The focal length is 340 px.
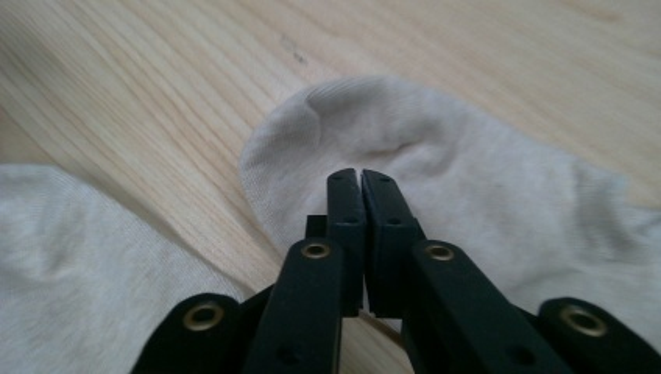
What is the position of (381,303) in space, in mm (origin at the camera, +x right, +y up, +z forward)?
(12, -26, 76)

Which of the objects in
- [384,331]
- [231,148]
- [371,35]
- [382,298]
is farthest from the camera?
[371,35]

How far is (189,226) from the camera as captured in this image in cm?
11.5

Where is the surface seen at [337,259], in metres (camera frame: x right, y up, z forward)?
(0.001, -0.014, 0.066)

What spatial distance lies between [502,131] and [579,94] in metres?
0.040

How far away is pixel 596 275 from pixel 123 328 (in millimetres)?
151

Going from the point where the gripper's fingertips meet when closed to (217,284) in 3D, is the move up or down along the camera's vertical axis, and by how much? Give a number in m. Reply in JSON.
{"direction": "down", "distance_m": 0.024}

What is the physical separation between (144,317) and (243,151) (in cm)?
6.0

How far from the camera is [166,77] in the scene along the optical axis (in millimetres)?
139

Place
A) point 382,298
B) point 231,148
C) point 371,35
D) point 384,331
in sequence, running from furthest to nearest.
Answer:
point 371,35, point 231,148, point 384,331, point 382,298

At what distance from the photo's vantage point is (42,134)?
0.129m

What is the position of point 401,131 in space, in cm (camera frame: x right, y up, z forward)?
(2.6, 2.0, 12.2)

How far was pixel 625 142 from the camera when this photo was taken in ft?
0.423

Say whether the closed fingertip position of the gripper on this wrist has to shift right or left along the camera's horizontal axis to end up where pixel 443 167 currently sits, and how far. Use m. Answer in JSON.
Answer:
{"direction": "right", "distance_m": 0.033}

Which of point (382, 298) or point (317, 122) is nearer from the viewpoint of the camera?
point (382, 298)

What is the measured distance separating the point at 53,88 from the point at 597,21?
0.779ft

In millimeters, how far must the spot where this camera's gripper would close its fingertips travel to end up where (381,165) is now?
19

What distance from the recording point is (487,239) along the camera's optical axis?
11.4 cm

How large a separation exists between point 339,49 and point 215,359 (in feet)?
0.426

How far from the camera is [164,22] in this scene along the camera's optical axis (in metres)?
0.151

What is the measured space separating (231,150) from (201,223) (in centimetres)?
2.9

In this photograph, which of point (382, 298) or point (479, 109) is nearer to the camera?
point (382, 298)

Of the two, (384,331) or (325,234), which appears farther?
(384,331)

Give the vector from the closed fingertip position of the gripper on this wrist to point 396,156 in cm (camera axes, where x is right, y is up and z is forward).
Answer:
(1.6, 1.8, 1.3)

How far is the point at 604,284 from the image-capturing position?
0.109 meters

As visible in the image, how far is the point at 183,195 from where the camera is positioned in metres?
0.120

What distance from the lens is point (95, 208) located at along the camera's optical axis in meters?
0.112
